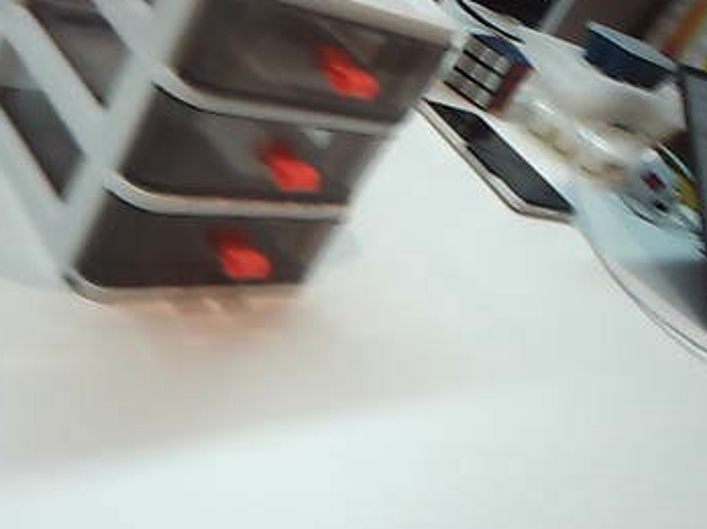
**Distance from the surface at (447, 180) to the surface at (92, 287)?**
14.7in

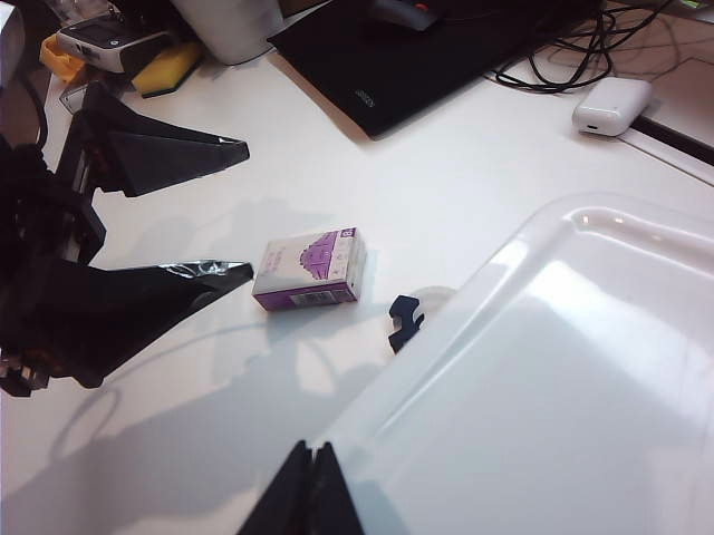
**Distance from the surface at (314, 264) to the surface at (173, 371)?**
5.2in

